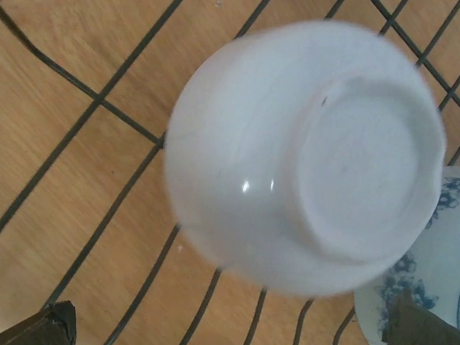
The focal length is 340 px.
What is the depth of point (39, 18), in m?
0.137
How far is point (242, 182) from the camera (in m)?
0.102
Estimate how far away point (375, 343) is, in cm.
17.6
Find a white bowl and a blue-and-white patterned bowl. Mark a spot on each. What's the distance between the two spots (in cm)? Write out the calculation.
White bowl: pixel (306, 141), depth ≈ 9.6 cm
Blue-and-white patterned bowl: pixel (451, 270), depth ≈ 14.5 cm
Offset in the image plane ≈ 8.8 cm
Depth offset = 14.5 − 9.6 = 4.9 cm
Distance = √(offset in the image plane² + depth offset²) = √(8.8² + 4.9²) = 10.1 cm
